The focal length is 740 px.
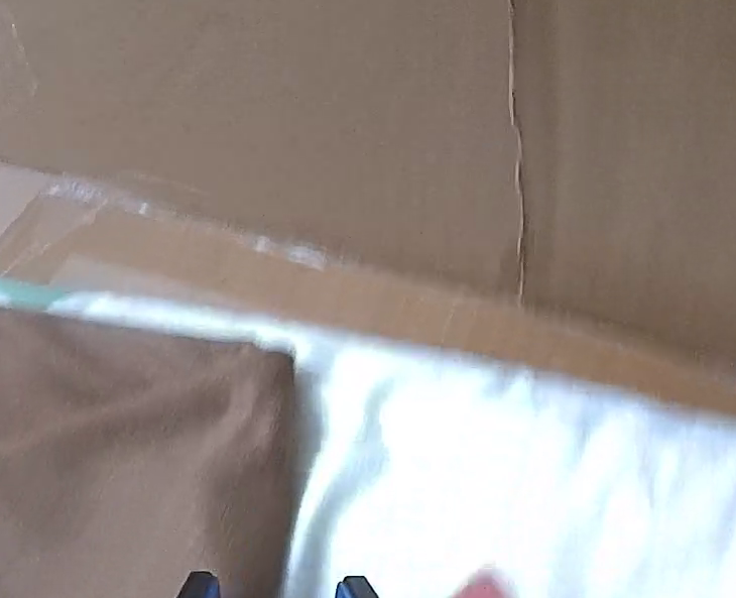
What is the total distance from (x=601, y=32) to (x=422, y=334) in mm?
124

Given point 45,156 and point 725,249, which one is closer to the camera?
point 725,249

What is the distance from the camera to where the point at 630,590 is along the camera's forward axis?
0.173m

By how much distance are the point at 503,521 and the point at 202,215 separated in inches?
6.96

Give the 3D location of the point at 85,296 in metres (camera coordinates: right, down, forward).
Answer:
(-0.104, -0.003, 0.265)

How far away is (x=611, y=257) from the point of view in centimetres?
22.1

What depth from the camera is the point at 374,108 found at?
0.221 m

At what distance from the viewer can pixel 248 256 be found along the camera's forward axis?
0.931ft

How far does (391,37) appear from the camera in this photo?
19.7 centimetres

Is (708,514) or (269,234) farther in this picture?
(269,234)

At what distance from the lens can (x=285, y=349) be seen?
222 millimetres

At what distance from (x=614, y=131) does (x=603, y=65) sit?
21 mm

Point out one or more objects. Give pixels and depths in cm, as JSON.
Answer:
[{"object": "white cloth", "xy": [651, 535], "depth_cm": 18.1}]

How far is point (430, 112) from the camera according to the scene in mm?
212

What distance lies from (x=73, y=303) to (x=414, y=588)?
162 millimetres

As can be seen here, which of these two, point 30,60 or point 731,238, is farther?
point 30,60

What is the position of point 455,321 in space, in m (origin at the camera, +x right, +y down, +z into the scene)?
(0.030, 0.007, 0.255)

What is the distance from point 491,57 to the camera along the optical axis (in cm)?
18.5
